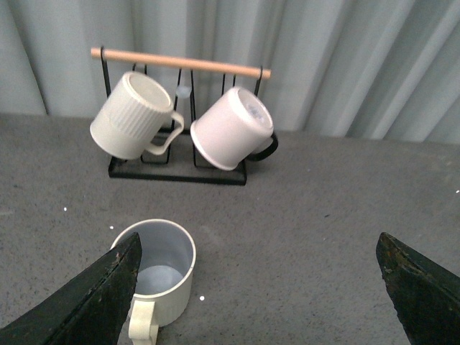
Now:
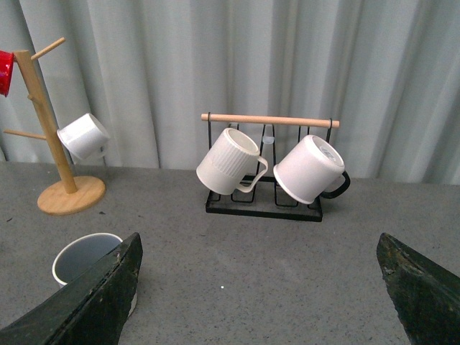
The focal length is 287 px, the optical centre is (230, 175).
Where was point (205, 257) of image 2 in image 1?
[107, 240]
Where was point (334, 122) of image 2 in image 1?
[265, 72]
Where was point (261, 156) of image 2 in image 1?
[175, 111]
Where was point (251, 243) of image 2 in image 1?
[165, 216]
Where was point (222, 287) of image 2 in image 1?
hidden
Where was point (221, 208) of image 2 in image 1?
[129, 173]
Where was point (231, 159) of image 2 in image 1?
[134, 117]
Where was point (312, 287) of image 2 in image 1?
[231, 268]
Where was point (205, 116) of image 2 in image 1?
[97, 52]
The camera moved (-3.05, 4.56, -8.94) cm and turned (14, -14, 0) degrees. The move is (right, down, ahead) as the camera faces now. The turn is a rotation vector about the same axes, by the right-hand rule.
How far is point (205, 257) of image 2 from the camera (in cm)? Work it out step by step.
In image 1: (107, 240)
Lens distortion: small
Corrected for the turn = (107, 240) rotated by (-14, 14, 0) degrees = (177, 312)
Disparity in y = 312 - 257 = 55 px
Pixels from centre = 312 - 175 = 137 px
Depth = (focal length * move down - pixels from centre * move ahead) / disparity = (287 * 4.56 - 137 * (-8.94)) / 55 = (1308.72 - (-1224.78)) / 55 = 2533.5 / 55 = 46.1 cm
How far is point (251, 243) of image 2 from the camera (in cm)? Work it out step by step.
In image 1: (165, 216)
Lens distortion: small
Corrected for the turn = (165, 216) rotated by (-14, 14, 0) degrees = (235, 290)
Disparity in y = 290 - 243 = 47 px
Pixels from centre = 290 - 175 = 115 px
Depth = (focal length * move down - pixels from centre * move ahead) / disparity = (287 * 4.56 - 115 * (-8.94)) / 47 = (1308.72 - (-1028.1)) / 47 = 2336.82 / 47 = 49.7 cm
